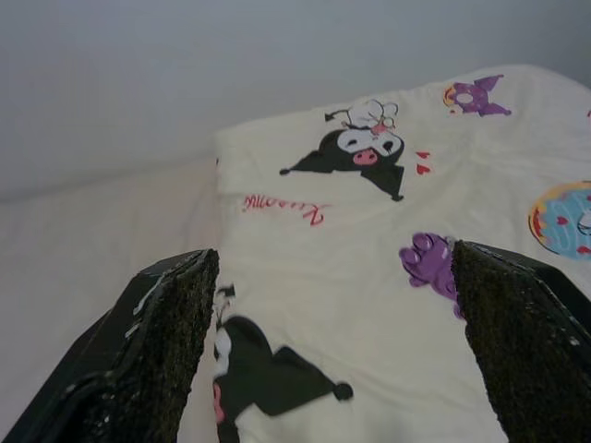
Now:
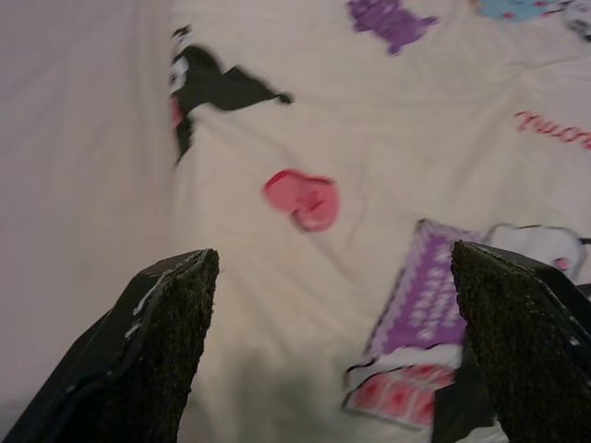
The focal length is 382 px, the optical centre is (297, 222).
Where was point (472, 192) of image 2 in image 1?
out of view
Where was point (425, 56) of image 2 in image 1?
hidden
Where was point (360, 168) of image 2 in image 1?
out of view
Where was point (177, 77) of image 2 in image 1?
[220, 357]
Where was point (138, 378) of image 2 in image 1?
on the gripper
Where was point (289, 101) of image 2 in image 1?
[348, 401]
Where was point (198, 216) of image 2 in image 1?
out of view
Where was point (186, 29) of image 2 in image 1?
[231, 291]
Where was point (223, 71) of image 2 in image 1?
[269, 354]
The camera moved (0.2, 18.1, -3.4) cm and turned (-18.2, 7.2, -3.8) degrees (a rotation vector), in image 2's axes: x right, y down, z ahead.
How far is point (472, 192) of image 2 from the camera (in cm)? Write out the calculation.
In image 1: out of view, so can't triangulate
Depth by eye ≈ 34.5 cm
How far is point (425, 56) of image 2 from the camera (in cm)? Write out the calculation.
In image 1: hidden, so can't triangulate
Depth by eye ≈ 44.8 cm
